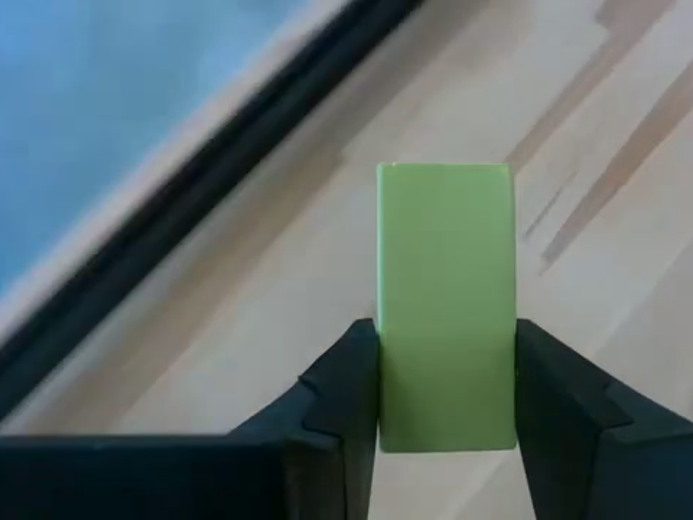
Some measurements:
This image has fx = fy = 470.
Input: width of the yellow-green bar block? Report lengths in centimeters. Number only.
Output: 3
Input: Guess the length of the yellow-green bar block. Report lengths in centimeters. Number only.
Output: 6
